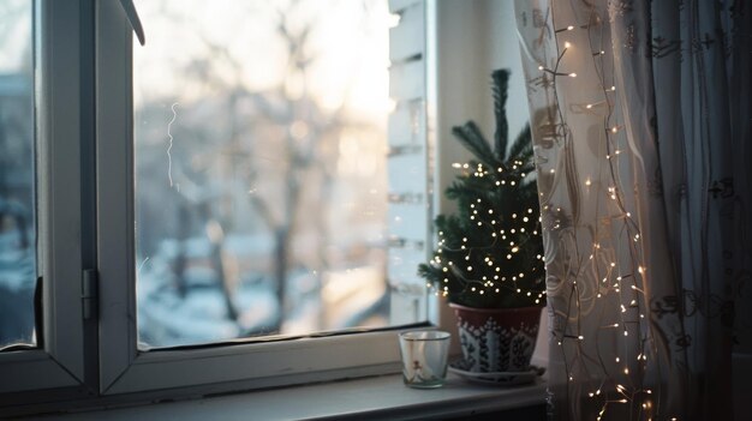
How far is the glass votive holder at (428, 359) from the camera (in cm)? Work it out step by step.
Opposite edges: (424, 330), (424, 388)
Real size ≈ 11.1 cm
Size in the image = 388 − 330 = 58 px
Focal length ≈ 830 px
Distance = focal length × real size / size in the image = 830 × 11.1 / 58 = 158.8 cm
